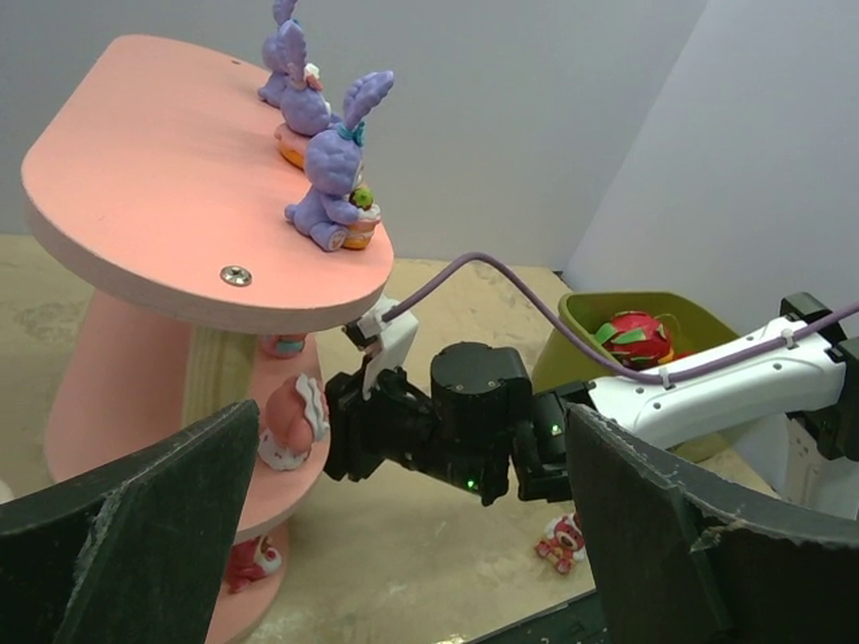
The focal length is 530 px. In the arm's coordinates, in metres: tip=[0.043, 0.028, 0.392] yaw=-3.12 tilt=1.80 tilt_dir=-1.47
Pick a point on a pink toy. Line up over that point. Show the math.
Pink toy: pixel (297, 409)
Spot straight below the gripper: (375, 493)
Gap right in the picture: about -0.036 m
Gap up in the picture: about 0.142 m
Picture right, in the arm's axes = (cos(yaw), sin(yaw)) = (cos(-3.12), sin(-3.12)) = (-1.000, -0.022)
Picture up, in the arm's axes = (-sin(yaw), cos(yaw)) = (0.022, -1.000)
Move = gap right * picture right + gap up * picture up = -0.036 * (-1.000, -0.022) + 0.142 * (0.022, -1.000) = (0.039, -0.141) m
Target = tip + move = (0.043, 0.028) + (0.039, -0.141) = (0.082, -0.113) m
Length of the move = sqrt(0.039^2 + (-0.141)^2) = 0.146 m
Already lined up (within 0.02 m)? 0.146 >= 0.02, so no
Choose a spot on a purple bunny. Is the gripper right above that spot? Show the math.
Purple bunny: pixel (324, 215)
Spot straight below the gripper: (375, 493)
Gap right in the picture: about -0.047 m
Gap up in the picture: about 0.150 m
Picture right, in the arm's axes = (cos(yaw), sin(yaw)) = (cos(-3.12), sin(-3.12)) = (-1.000, -0.022)
Picture up, in the arm's axes = (-sin(yaw), cos(yaw)) = (0.022, -1.000)
Move = gap right * picture right + gap up * picture up = -0.047 * (-1.000, -0.022) + 0.150 * (0.022, -1.000) = (0.050, -0.149) m
Target = tip + move = (0.043, 0.028) + (0.050, -0.149) = (0.093, -0.121) m
Length of the move = sqrt(0.050^2 + (-0.149)^2) = 0.157 m
Lined up (within 0.02 m)? 0.157 >= 0.02, so no
